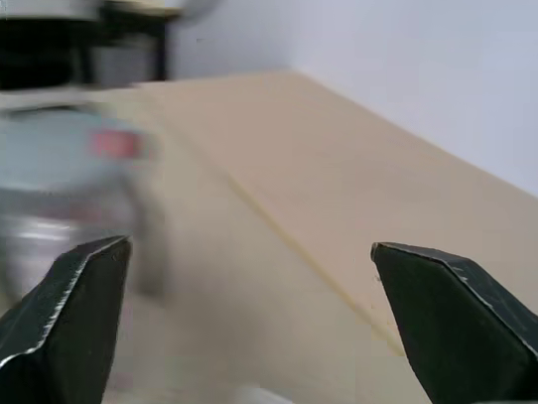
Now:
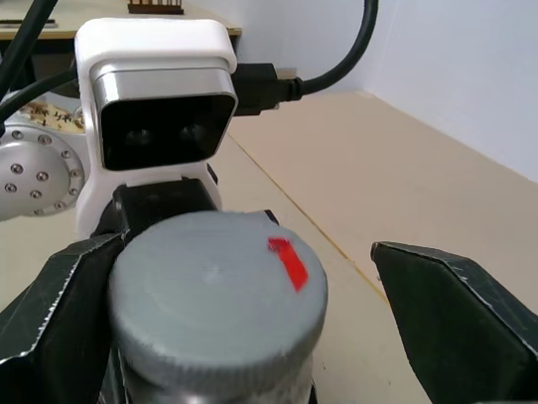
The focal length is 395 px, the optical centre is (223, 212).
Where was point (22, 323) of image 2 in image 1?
on the gripper
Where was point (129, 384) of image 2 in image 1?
moved
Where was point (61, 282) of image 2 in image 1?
on the gripper
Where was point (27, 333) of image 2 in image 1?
on the gripper
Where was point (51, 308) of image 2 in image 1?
on the gripper
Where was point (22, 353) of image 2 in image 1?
on the gripper
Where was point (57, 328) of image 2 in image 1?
on the gripper
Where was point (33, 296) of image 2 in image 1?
on the gripper
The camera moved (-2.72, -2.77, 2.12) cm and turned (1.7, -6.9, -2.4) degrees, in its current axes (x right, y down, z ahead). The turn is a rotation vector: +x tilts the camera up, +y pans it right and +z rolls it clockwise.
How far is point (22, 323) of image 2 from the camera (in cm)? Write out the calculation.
Same point in image 1: it moves with the camera, so can't triangulate
Depth ~ 6.0 cm
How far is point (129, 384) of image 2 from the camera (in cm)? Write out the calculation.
Same point in image 1: it moved, so can't triangulate
Depth ~ 8.2 cm
